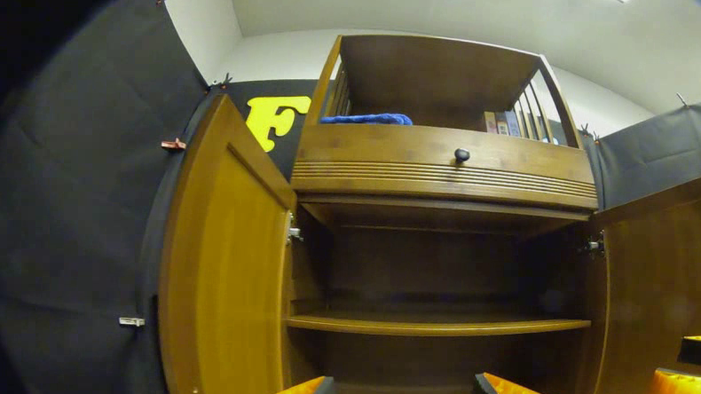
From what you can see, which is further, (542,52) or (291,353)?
(542,52)

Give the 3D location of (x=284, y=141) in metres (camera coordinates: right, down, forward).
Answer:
(-0.257, -0.246, 1.062)

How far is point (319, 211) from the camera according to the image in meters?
0.584

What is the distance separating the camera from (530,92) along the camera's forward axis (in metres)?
0.780

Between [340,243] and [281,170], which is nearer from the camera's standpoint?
[340,243]

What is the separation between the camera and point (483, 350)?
0.643m

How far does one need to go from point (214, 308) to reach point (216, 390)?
8.3 centimetres

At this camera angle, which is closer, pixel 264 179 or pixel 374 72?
pixel 264 179

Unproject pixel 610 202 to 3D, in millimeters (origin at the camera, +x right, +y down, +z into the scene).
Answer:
(1242, -40, 962)

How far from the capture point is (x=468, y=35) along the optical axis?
1.643 meters

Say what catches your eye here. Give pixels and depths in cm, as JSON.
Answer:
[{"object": "shoe cabinet", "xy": [445, 179], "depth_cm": 45.5}]

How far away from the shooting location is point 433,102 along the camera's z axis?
95.6 centimetres

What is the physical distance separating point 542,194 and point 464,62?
22.85 inches

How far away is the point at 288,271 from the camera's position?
452mm

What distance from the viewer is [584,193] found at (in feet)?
1.322

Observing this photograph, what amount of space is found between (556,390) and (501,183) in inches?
21.62

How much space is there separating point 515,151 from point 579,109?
1609mm

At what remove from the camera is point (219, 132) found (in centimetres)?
21.5
